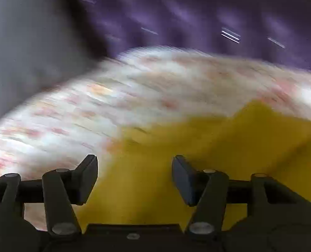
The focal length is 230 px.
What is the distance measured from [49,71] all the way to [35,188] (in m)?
0.379

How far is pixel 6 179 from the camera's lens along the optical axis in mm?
80

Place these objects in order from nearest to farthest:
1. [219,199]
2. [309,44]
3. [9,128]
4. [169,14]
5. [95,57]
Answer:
[219,199]
[309,44]
[9,128]
[169,14]
[95,57]

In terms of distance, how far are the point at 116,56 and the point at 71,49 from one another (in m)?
0.133

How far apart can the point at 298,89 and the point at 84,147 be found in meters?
0.283

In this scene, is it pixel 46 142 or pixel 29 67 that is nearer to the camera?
pixel 46 142

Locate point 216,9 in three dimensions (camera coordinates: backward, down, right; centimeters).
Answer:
(-35.7, -19.9, 11.1)

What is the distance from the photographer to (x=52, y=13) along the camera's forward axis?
15.29 inches

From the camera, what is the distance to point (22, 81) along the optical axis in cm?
38.1

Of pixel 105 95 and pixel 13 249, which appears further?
pixel 105 95

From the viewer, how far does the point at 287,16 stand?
0.901 ft

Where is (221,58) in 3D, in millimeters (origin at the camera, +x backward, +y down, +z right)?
(-354, -108, 109)

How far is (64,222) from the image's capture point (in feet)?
0.190

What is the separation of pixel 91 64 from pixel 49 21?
0.125 metres

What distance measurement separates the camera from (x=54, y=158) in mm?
271

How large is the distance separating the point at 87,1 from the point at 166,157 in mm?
433

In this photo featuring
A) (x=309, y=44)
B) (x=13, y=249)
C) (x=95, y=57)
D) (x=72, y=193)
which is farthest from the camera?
(x=95, y=57)

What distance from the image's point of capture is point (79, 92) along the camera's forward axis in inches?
15.19

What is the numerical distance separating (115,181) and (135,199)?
0.030 meters

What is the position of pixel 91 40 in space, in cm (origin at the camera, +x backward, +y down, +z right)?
(-50.4, -20.1, -14.7)

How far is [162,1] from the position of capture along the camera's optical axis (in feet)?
1.334

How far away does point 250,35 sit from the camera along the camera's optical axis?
0.336 metres

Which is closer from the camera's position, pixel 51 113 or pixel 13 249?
pixel 13 249
